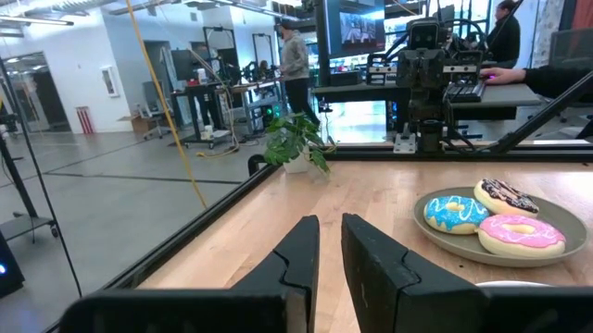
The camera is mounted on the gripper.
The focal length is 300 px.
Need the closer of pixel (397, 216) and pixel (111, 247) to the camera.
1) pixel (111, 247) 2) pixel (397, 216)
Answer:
2) pixel (397, 216)
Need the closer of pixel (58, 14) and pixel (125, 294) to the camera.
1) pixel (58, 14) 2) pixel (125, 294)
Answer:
2) pixel (125, 294)
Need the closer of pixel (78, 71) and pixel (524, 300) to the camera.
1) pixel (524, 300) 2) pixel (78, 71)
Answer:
1) pixel (524, 300)
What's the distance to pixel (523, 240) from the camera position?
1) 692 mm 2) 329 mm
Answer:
2) 329 mm
